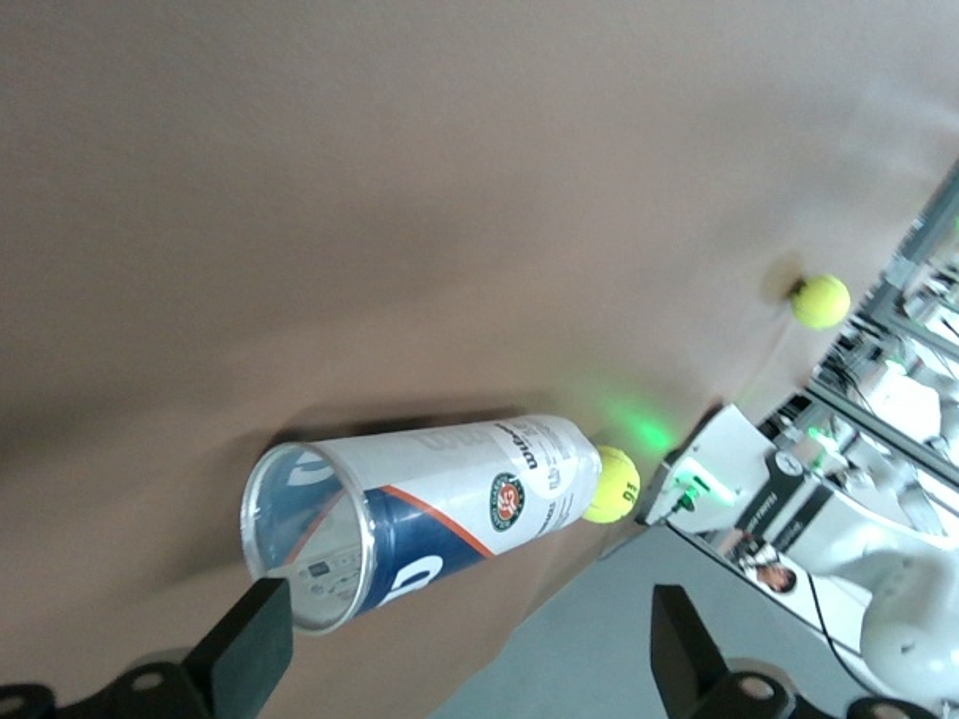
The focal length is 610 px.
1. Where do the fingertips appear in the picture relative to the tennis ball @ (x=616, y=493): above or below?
below
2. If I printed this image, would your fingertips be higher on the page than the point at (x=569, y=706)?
yes
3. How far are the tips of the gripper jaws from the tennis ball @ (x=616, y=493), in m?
0.361 m
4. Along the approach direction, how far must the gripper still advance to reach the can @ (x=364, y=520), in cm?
6.8 cm
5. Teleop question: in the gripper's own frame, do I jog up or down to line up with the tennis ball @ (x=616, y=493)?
down
